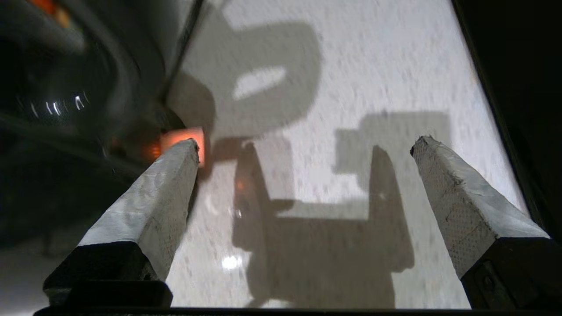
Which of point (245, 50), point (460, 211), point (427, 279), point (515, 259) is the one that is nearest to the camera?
point (515, 259)

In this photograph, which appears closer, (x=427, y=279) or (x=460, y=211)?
(x=460, y=211)

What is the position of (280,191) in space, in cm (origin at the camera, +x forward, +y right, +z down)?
(17.4, -0.1, 1.7)

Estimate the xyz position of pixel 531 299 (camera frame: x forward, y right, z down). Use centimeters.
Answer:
(6.1, 5.4, 2.9)

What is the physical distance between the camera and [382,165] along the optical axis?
16.7 centimetres

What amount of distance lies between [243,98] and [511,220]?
154 mm

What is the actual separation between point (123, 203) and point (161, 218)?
1.2 cm

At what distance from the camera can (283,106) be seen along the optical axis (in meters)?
0.184

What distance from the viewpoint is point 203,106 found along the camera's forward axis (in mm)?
193

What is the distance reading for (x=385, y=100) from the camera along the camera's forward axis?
0.572ft

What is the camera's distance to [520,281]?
0.208 ft

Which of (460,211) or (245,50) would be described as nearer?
(460,211)

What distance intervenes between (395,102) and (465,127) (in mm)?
41

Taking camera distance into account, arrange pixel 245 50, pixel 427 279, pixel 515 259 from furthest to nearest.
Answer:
pixel 245 50, pixel 427 279, pixel 515 259

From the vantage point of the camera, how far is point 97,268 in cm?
6.4

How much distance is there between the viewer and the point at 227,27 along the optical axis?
194 mm

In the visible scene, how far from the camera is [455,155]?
10.2 centimetres

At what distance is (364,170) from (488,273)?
9.8 cm

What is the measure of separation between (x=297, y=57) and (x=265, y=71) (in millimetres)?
22

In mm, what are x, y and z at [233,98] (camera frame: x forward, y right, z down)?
(190, -33, -43)

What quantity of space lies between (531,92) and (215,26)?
195mm

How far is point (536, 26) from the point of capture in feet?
0.488

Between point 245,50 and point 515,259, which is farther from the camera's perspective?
point 245,50
